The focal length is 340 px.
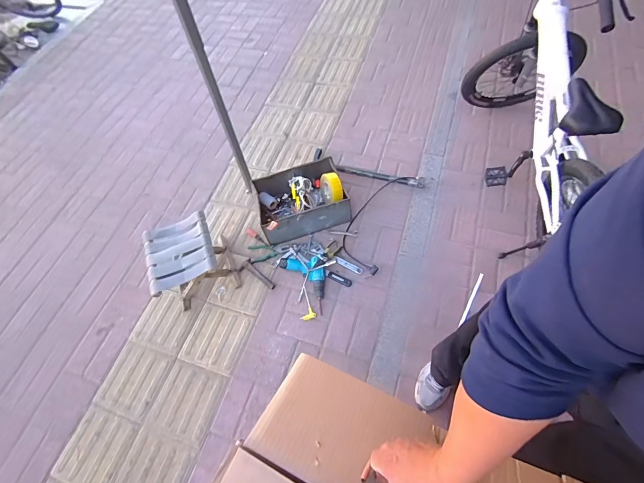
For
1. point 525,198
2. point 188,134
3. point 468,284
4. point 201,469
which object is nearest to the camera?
point 201,469

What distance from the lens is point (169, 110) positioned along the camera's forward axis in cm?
198.1

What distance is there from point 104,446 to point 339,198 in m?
1.25

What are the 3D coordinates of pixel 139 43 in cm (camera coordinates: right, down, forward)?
(-126.7, -137.4, 233.2)

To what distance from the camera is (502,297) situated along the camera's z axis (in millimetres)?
325

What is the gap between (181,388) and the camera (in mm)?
1245

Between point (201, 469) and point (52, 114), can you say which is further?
point (52, 114)

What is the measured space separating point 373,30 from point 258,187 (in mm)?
1424

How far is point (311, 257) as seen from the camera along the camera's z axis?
1471mm

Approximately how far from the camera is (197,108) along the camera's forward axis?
2.00 meters

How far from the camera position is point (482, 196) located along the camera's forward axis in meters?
1.51

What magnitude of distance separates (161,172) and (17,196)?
698 mm

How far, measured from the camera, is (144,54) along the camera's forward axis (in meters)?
2.28

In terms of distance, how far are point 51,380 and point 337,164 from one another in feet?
4.86

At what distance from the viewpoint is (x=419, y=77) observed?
197.5 centimetres

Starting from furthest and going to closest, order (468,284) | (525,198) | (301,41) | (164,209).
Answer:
(301,41) > (164,209) > (525,198) > (468,284)

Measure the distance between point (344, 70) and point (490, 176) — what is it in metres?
1.15

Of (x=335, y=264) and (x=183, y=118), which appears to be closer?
(x=335, y=264)

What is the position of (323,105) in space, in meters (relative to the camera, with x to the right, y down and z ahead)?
(0.010, -0.797, 1.962)

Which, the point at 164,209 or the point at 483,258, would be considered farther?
the point at 164,209

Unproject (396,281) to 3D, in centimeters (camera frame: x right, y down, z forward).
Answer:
(31.5, 16.6, 141.4)

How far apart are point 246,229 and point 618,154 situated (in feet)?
5.93

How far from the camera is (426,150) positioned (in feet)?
5.62
